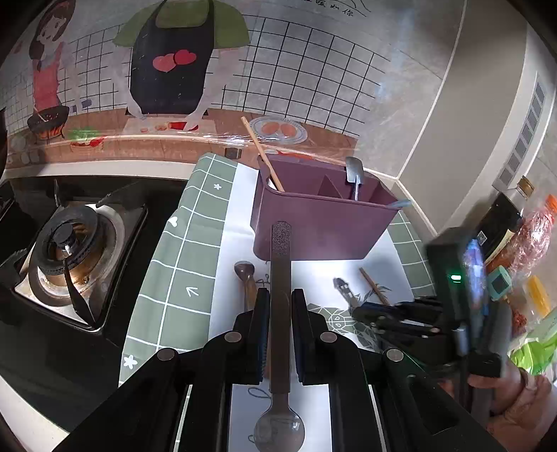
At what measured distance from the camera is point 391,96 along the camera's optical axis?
0.345 metres

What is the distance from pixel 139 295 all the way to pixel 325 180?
27.1 cm

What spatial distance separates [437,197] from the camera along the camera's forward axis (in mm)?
355

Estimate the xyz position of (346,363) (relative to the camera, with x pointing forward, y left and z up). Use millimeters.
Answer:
(60, -23, -46)

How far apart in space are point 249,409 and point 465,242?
22.2 cm

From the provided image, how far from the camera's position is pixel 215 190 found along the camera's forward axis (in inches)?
13.70

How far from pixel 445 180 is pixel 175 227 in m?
0.479

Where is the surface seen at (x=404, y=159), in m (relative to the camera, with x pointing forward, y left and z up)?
(0.449, -0.304, 0.165)

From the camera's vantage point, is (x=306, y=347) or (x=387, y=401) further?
(x=306, y=347)

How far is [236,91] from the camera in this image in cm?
33.9

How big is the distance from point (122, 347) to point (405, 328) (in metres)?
0.270

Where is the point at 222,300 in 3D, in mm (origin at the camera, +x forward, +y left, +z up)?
(226, 62, -82)

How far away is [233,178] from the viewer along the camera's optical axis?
1.278ft

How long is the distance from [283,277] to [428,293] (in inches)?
12.56

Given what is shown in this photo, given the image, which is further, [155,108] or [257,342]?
[155,108]

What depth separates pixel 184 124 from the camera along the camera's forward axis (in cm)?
36.9

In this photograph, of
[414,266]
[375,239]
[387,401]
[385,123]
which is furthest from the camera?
[385,123]

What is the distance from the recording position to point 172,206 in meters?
0.306

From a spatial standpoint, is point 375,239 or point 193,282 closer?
point 193,282

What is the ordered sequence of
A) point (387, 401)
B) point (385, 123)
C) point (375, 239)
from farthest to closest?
point (385, 123) > point (375, 239) > point (387, 401)

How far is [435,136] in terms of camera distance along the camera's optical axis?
354 millimetres

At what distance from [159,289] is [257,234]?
0.434ft

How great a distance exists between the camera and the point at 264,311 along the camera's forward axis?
0.099 meters
